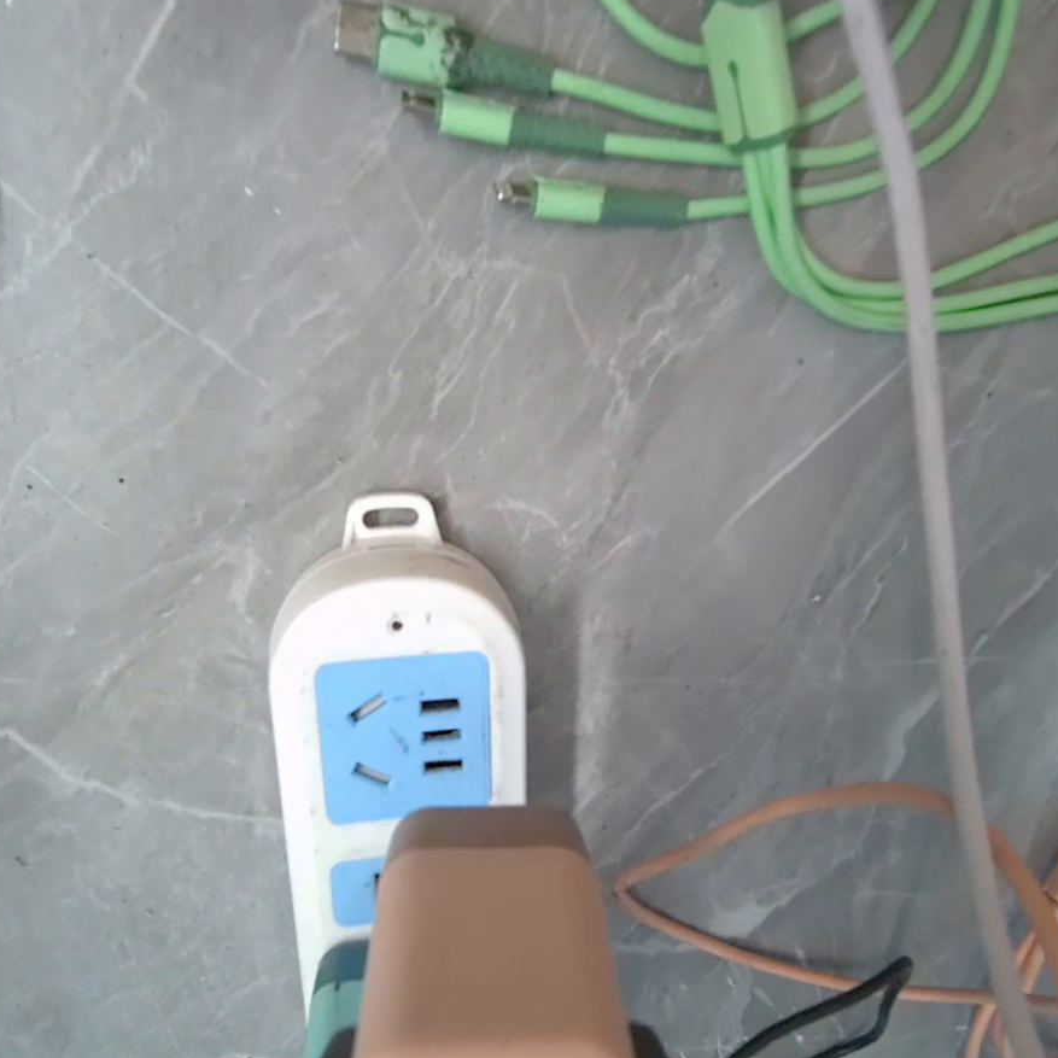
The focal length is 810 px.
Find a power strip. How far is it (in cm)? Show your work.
Location: (392, 649)
Endpoints: (277, 755), (524, 728)
Size in the image = √((524 − 277)² + (755 − 728)²) = 248 px
Actual size ≈ 5.0 cm
Distance from the camera = focal length × actual size ÷ size in the image = 810 × 5.0 ÷ 248 = 16.3 cm
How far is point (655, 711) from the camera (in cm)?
20.4
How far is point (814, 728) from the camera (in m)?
0.21
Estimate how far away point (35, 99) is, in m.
0.14
